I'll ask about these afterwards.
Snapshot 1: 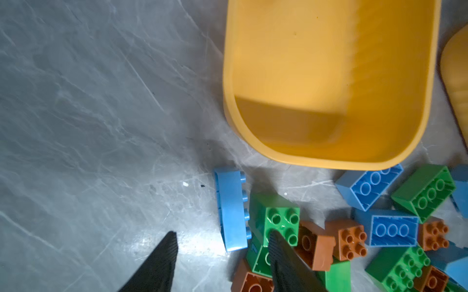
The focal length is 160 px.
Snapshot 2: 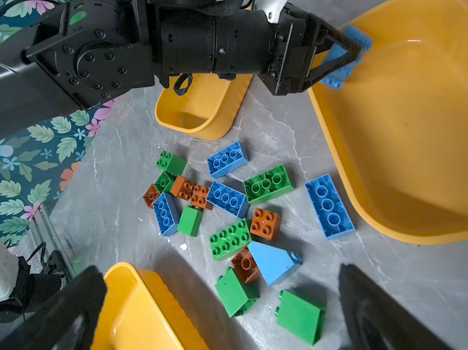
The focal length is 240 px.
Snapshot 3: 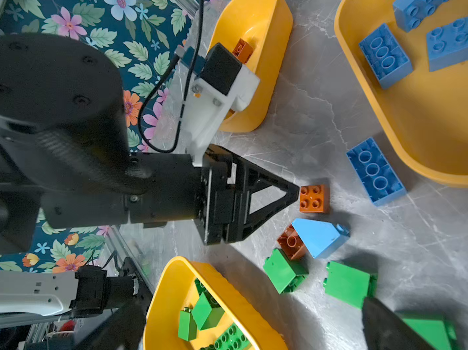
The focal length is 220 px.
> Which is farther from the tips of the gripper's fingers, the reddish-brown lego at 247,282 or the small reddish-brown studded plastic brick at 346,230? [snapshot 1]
the small reddish-brown studded plastic brick
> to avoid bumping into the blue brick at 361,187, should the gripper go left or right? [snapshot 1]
left
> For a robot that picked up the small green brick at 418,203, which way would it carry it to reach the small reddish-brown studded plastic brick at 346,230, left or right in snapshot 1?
left
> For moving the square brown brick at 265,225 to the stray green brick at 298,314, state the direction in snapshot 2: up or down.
down
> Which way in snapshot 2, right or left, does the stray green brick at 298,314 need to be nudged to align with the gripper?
left
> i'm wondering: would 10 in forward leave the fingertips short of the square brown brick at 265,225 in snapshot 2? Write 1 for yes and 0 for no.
0
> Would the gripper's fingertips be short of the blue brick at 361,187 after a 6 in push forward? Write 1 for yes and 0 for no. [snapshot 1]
0
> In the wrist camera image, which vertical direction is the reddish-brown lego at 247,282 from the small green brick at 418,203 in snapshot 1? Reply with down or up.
down
